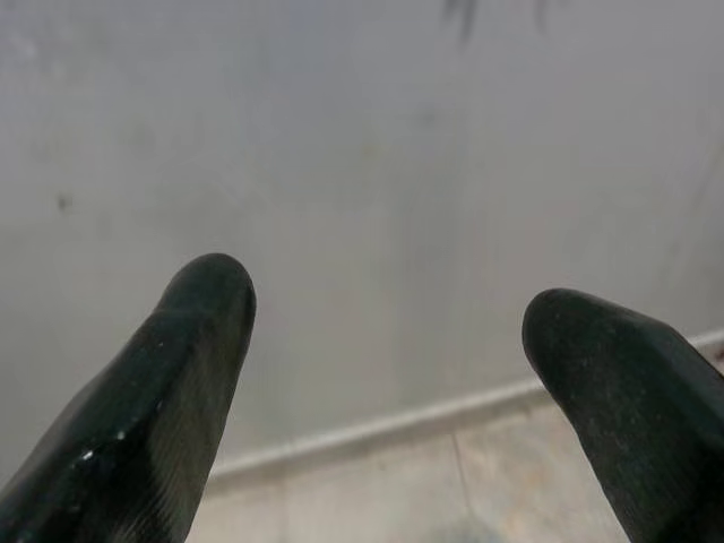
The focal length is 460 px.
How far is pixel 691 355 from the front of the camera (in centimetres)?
6.9

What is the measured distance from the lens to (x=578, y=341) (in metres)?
0.085

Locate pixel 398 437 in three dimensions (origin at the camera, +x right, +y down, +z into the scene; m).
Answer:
(0.060, 0.302, 0.834)

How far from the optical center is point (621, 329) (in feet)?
0.250

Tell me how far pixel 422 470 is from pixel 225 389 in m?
0.863

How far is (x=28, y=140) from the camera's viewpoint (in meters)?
0.427

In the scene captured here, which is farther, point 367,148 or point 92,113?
point 367,148

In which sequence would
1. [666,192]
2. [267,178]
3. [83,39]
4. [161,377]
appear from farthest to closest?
[666,192] > [267,178] > [83,39] > [161,377]

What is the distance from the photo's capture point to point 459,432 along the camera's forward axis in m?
0.877

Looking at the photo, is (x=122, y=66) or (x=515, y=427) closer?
(x=122, y=66)

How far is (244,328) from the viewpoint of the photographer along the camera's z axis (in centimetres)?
9.6

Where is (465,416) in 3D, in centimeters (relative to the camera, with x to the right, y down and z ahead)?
(18.5, 27.1, 85.1)

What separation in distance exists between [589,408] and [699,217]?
0.942 m

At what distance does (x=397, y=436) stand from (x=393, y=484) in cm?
9.7

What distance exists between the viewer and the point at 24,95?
0.409 meters

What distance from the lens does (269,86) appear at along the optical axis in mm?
464

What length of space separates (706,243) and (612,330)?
97.1 cm

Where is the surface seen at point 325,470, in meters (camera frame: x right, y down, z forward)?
(-0.073, 0.362, 0.834)

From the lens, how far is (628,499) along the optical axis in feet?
0.234

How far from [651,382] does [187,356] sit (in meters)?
0.067

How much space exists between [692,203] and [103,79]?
91.2 centimetres

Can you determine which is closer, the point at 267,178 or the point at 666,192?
the point at 267,178

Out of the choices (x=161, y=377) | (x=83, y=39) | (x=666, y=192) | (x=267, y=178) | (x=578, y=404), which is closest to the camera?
(x=161, y=377)
